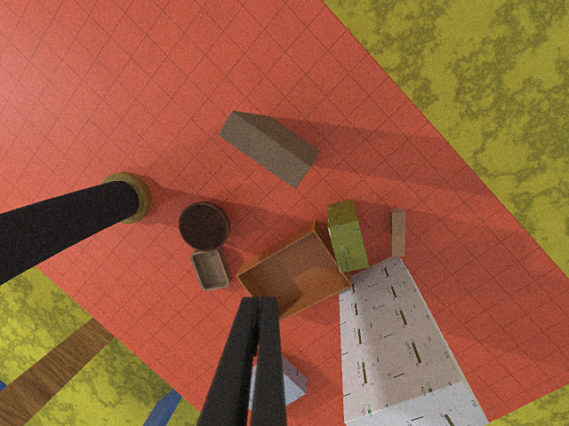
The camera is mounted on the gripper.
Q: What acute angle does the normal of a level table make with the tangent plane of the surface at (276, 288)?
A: 90 deg
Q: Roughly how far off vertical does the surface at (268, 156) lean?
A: 90 deg
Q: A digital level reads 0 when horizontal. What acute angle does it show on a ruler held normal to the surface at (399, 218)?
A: 90 deg
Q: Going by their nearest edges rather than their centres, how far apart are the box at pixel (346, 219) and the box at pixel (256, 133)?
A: 7.0 cm
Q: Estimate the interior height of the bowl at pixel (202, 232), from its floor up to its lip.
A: 3.9 cm
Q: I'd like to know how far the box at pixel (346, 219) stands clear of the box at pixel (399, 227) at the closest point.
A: 4.4 cm
